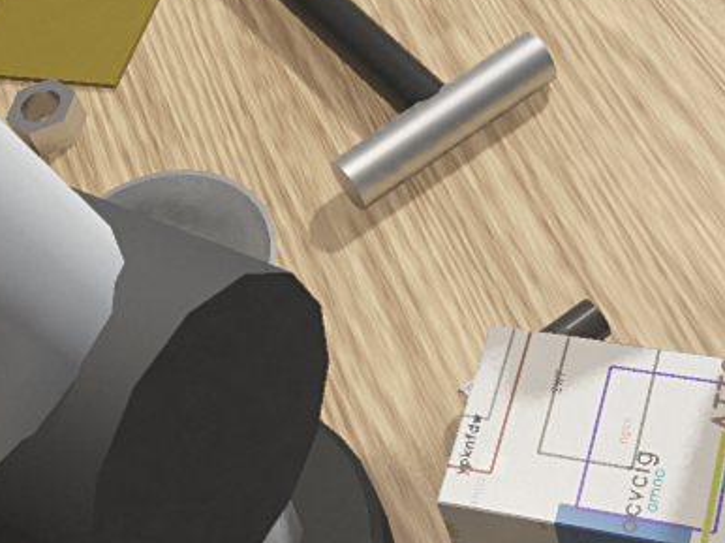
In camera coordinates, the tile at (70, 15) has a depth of 77.3 centimetres.
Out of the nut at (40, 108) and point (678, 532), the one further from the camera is the nut at (40, 108).
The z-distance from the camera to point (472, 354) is 60.0 centimetres.
